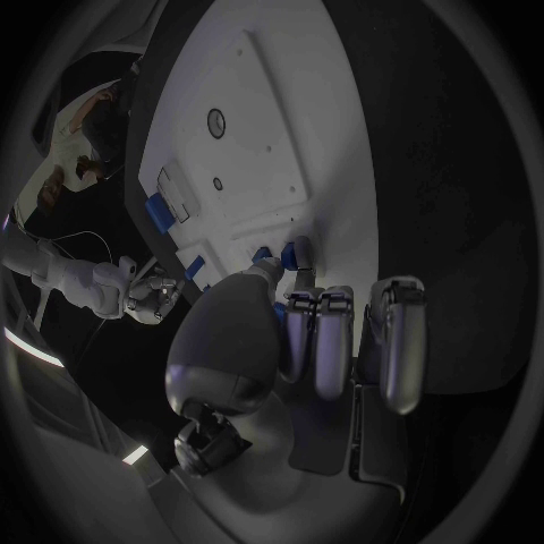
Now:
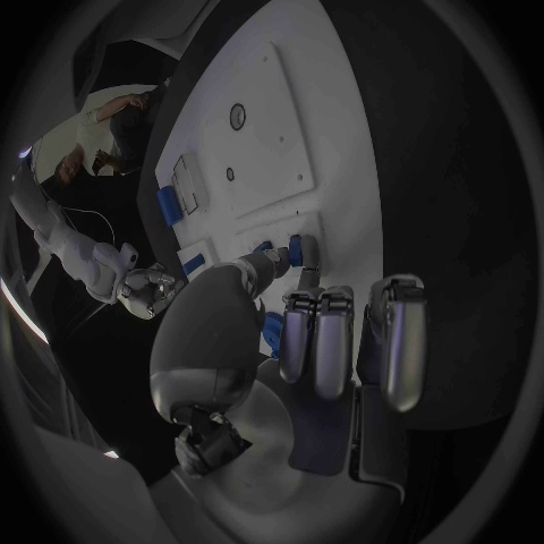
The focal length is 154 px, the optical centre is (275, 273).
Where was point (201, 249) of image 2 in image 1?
[199, 252]
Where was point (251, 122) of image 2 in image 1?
[231, 131]
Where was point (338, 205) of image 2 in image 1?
[333, 214]
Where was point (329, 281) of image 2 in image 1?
[327, 281]
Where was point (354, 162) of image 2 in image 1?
[350, 171]
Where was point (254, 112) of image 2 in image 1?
[234, 118]
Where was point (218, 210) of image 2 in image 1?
[210, 215]
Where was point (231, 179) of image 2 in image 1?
[220, 189]
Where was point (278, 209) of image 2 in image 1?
[272, 215]
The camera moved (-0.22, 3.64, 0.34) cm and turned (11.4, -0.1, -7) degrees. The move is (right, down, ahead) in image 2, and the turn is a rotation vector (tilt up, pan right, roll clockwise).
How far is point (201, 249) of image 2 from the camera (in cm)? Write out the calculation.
In image 1: (199, 252)
Lens distortion: too large to triangulate
Estimated depth ~ 24.3 cm
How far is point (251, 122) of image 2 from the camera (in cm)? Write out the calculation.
In image 1: (231, 131)
Lens distortion: too large to triangulate
Estimated depth ~ 11.6 cm
